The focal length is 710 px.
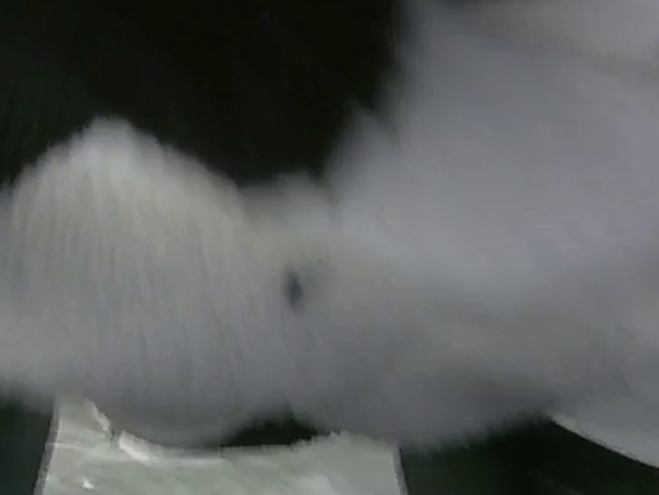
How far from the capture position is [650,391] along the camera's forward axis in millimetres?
150

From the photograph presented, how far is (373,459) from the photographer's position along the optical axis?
17.9 cm

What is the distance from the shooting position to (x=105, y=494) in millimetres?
216

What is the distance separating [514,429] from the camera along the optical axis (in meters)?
0.096

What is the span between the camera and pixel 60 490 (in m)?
0.221

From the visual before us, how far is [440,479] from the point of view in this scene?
0.113 m

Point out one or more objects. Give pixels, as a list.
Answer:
- fuzzy pillowcase (431, 247)

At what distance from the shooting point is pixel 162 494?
0.684 feet
